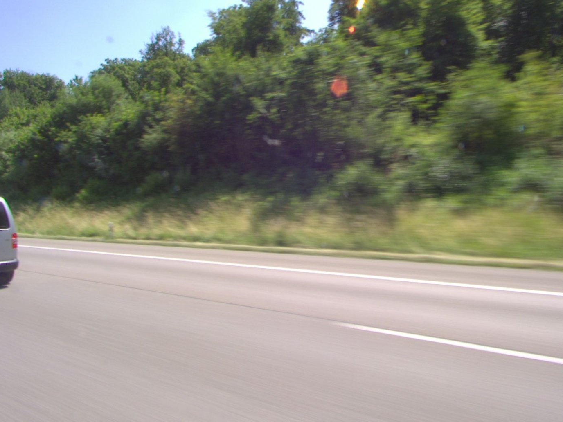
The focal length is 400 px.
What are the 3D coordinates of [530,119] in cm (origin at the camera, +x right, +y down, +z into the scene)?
(1270, -449, 1960)

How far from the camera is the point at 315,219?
62.1 feet

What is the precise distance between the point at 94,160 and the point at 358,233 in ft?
95.8

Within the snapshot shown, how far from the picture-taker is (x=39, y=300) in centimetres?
719

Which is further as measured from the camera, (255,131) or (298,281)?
(255,131)

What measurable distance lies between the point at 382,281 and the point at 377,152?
1470 cm

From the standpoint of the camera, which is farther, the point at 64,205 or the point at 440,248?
the point at 64,205

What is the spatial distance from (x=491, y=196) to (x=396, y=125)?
970cm

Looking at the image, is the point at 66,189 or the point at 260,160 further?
the point at 66,189

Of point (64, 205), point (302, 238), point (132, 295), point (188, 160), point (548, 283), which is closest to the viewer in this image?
point (132, 295)

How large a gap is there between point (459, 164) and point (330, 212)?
20.6 ft

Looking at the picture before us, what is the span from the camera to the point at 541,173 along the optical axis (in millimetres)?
15035

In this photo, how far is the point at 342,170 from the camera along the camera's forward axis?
23.7m

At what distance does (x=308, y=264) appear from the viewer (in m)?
11.6

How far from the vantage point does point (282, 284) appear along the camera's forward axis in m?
8.43

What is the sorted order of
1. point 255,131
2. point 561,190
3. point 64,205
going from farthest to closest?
1. point 64,205
2. point 255,131
3. point 561,190

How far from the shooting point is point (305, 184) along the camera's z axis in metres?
23.1

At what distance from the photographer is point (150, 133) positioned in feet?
109

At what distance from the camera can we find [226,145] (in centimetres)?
3083

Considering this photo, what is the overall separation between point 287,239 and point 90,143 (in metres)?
27.8

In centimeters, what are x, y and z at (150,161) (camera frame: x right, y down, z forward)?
(-1020, -372, 3232)

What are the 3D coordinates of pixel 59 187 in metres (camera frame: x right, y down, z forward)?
(-19.85, -2.02, 37.68)

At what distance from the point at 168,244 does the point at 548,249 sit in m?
15.3
